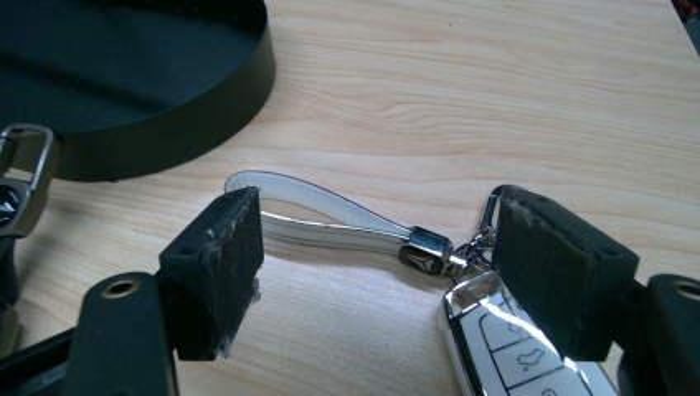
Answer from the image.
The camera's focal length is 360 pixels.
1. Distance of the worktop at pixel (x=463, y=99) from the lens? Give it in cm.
19.9 cm
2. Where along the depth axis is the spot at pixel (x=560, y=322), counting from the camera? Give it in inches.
2.9 in
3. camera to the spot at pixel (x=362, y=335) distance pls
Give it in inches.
4.9 in
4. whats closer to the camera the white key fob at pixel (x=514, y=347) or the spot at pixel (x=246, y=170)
The white key fob at pixel (x=514, y=347)
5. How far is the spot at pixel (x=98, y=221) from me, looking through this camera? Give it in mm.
151 mm
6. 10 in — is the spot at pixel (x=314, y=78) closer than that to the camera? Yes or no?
Yes
